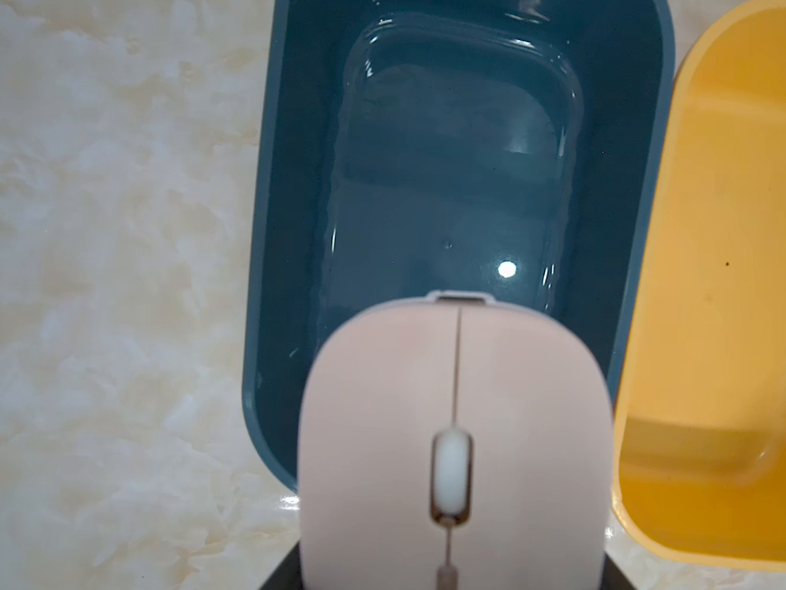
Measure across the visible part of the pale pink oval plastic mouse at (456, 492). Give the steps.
Real span ≈ 5.3 cm
Edges: (299, 492), (609, 492)
Span in pixels = 609 − 299 = 310 px
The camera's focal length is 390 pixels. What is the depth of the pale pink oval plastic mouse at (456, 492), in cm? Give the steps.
Depth = focal length × real span / span in pixels = 390 × 5.3 / 310 = 6.7 cm
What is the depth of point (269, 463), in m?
0.172
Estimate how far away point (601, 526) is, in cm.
6.7
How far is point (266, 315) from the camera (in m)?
0.169
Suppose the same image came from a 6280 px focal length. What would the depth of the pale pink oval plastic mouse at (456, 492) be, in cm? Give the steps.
Depth = focal length × real span / span in pixels = 6280 × 5.3 / 310 = 107.4 cm
